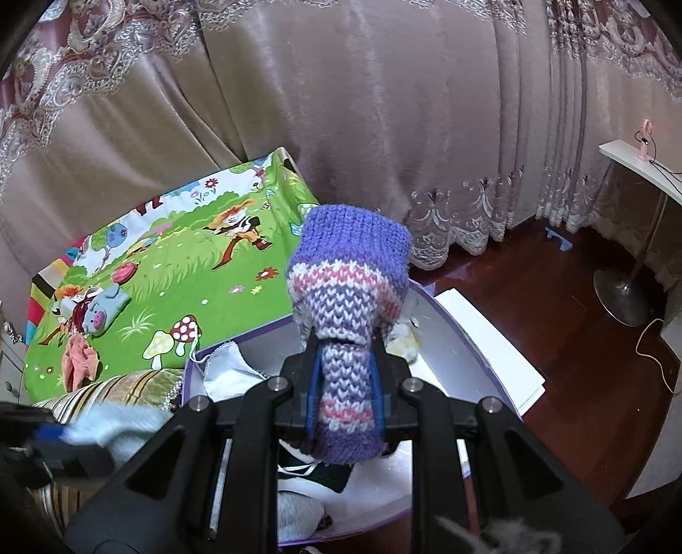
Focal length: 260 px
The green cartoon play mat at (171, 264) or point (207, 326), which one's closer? point (207, 326)
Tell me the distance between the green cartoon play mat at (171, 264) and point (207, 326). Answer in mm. approx. 240 mm
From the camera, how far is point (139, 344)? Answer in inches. approx. 12.1 in
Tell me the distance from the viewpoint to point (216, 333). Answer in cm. approx. 31.1 cm
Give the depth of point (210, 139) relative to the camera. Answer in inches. approx. 25.0 in
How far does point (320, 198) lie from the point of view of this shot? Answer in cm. approx. 79.0 cm
